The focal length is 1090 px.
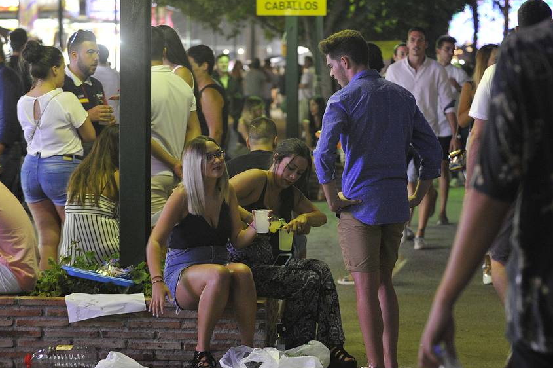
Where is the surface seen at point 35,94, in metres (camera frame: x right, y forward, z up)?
(-1.85, 8.36, 0.68)

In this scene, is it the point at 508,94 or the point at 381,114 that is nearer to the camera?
the point at 508,94

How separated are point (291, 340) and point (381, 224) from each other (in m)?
1.18

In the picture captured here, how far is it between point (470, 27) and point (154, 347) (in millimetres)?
52163

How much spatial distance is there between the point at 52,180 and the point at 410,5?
16140 millimetres

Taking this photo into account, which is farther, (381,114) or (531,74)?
(381,114)

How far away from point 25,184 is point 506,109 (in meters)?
6.26

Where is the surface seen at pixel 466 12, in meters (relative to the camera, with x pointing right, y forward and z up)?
(8.75, 49.75, 7.87)

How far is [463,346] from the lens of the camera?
24.3 ft

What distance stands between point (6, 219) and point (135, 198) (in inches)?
32.1

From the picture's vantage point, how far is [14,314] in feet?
21.9

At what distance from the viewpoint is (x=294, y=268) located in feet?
22.6

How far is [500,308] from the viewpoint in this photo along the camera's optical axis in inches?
340

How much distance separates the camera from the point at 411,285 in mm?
9739

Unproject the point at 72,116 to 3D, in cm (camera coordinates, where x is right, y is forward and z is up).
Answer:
(-155, 831, 52)

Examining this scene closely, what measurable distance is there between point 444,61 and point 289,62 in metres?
2.69

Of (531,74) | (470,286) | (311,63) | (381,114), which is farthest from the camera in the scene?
(311,63)

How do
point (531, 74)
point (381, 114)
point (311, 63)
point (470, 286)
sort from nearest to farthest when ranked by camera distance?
point (531, 74) → point (381, 114) → point (470, 286) → point (311, 63)

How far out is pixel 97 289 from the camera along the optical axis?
688cm

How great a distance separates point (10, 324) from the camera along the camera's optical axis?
21.9ft

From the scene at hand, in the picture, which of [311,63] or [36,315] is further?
[311,63]

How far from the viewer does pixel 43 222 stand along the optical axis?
28.3ft

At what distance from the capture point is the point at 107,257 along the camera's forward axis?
7772 mm
